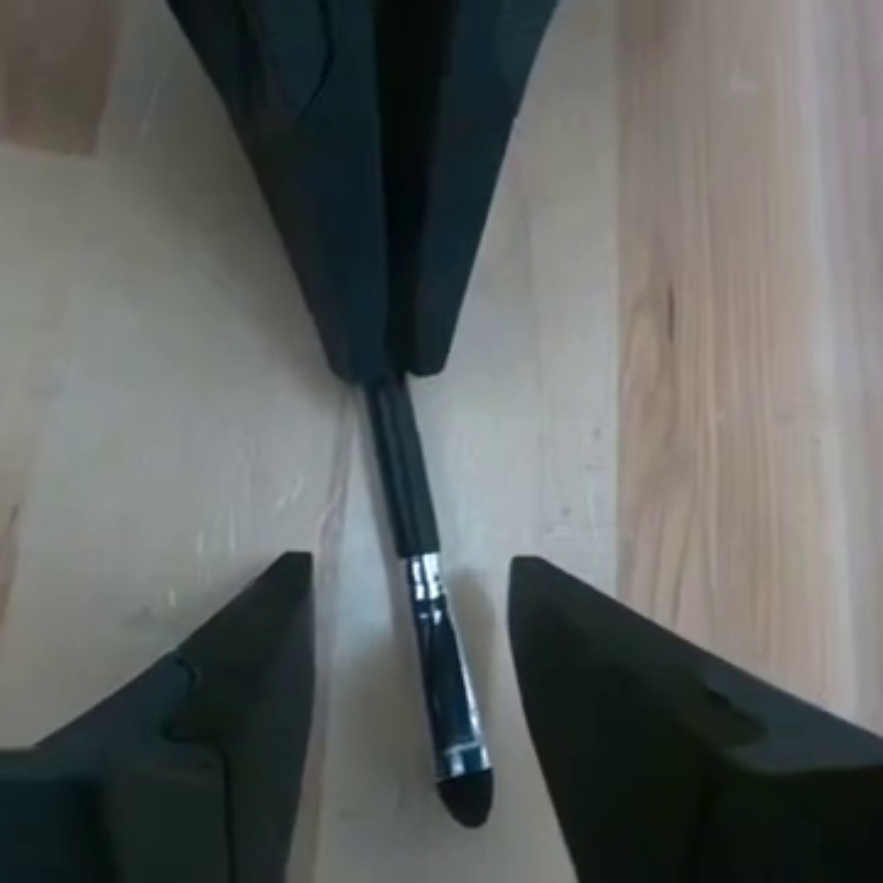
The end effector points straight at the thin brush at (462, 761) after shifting 0.6cm to the right and 1.9cm down.
